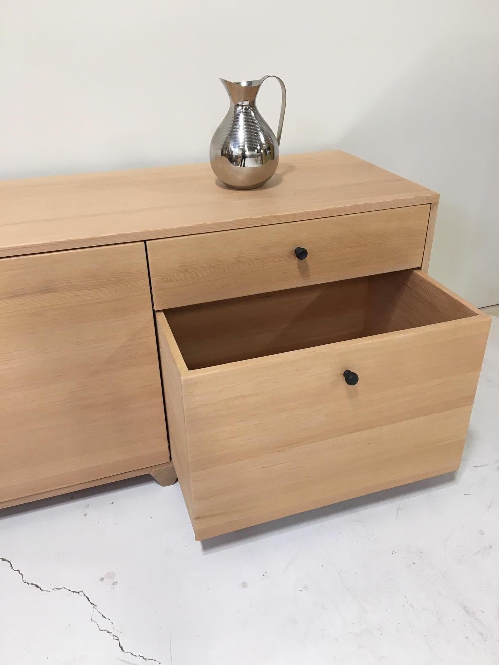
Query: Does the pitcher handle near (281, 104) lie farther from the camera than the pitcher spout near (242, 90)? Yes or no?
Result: yes
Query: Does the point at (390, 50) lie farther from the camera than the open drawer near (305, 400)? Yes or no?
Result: yes
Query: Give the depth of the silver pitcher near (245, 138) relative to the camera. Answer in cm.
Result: about 145.0 cm
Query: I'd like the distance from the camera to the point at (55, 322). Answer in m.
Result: about 1.329 m
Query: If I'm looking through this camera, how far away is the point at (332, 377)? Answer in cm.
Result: about 127.4 cm
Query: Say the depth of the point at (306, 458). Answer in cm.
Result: about 133.7 cm
